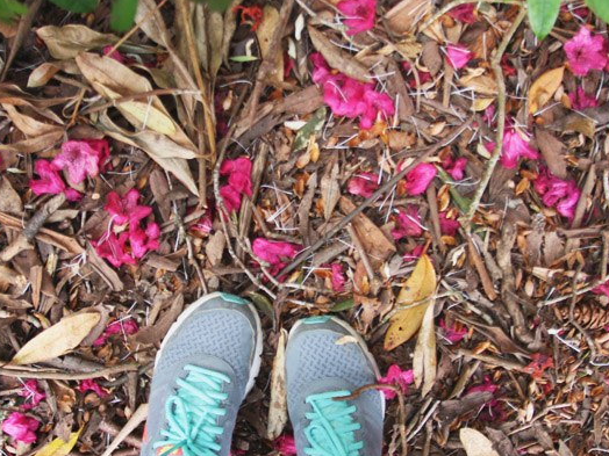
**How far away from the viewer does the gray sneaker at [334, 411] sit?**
80.8 centimetres.

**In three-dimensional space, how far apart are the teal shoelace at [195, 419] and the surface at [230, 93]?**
35.1 centimetres.

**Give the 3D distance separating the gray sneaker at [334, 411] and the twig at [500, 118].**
36.1 centimetres.

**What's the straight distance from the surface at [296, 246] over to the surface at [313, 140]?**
11.7 centimetres.

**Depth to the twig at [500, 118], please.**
78.1 centimetres.

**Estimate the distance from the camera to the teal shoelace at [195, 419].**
78.6 centimetres.

